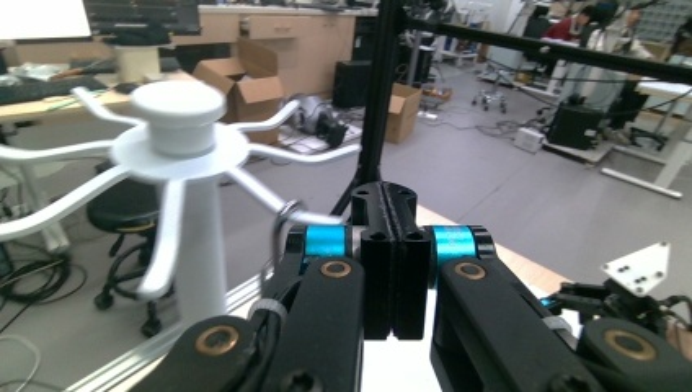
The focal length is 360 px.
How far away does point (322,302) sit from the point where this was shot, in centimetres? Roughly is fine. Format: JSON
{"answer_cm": 6}
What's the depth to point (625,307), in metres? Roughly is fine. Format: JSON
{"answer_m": 0.43}
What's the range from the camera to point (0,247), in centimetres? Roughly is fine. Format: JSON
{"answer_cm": 129}
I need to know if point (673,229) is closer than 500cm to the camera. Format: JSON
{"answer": true}
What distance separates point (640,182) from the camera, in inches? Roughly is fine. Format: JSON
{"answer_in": 106}
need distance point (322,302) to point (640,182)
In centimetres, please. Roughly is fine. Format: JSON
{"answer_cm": 346}
